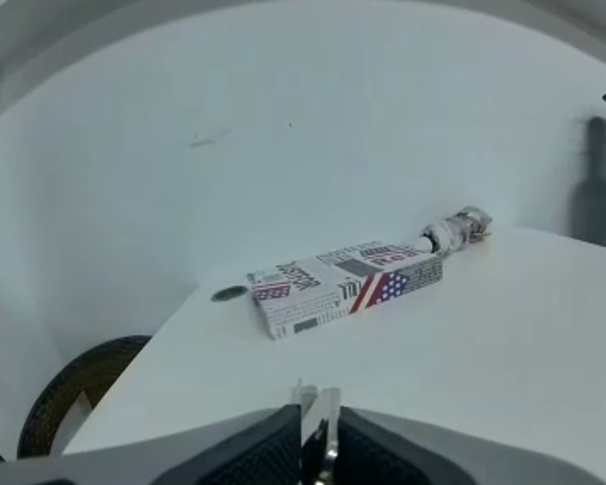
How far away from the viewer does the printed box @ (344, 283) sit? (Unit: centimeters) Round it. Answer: 30cm or so.
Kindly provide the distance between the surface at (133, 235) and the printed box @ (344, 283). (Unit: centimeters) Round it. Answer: It comes to 47cm.
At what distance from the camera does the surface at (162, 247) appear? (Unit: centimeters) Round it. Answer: Roughly 52cm from the viewpoint.
